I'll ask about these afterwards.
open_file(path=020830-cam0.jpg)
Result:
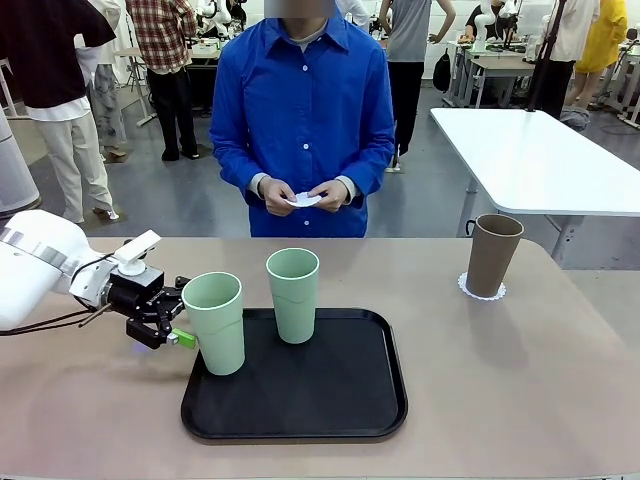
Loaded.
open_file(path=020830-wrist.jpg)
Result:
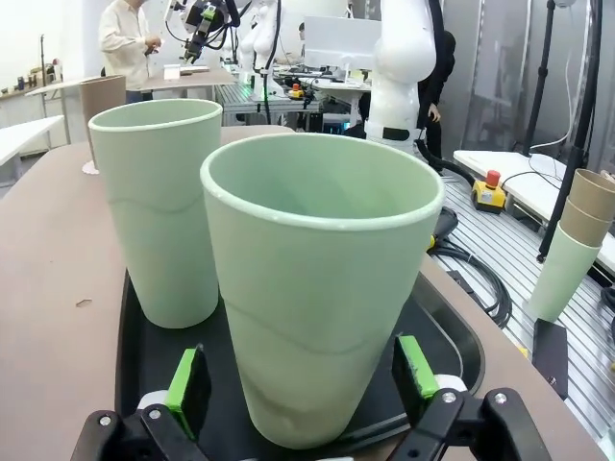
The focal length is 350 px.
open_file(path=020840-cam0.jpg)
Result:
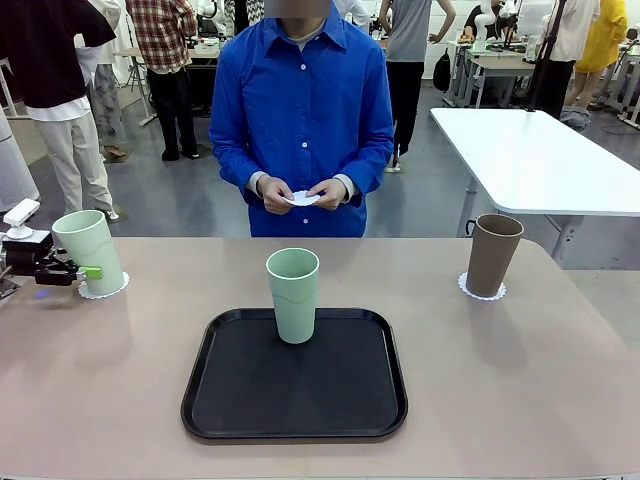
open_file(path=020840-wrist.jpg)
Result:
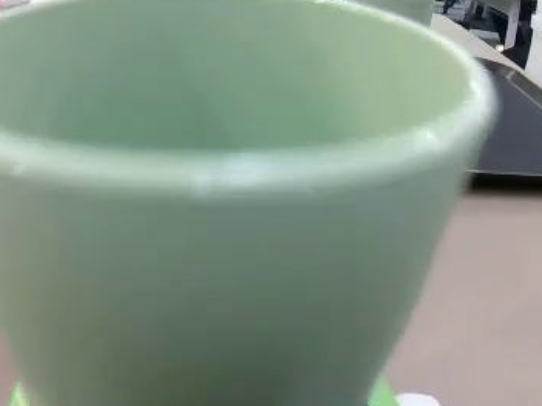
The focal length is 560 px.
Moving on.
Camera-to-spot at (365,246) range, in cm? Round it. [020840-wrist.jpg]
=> 6 centimetres
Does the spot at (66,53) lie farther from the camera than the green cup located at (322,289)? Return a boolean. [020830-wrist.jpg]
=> True
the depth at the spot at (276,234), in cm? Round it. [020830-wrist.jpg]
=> 9 centimetres
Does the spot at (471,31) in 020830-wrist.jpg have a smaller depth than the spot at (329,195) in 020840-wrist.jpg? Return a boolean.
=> False
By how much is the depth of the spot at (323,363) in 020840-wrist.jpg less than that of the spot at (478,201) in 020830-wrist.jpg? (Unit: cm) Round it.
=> 74 centimetres
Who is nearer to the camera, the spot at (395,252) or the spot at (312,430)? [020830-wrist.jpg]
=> The spot at (395,252)
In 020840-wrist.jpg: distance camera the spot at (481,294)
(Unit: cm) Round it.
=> 28 centimetres
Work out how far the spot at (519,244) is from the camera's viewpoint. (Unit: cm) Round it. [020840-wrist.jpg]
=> 33 centimetres
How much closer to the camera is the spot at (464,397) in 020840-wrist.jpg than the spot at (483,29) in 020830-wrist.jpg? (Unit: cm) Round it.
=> 206 centimetres
